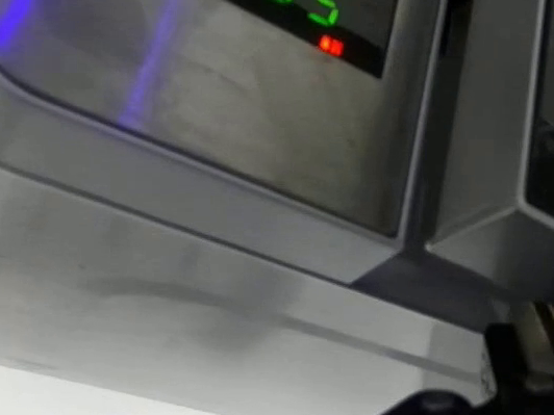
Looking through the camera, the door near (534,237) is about 11.5 cm away.
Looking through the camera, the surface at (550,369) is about 12.4 cm away.
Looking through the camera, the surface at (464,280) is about 13.8 cm away.
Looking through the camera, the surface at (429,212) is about 13.0 cm away.
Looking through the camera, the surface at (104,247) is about 16.1 cm away.
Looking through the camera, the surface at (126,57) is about 12.0 cm away.
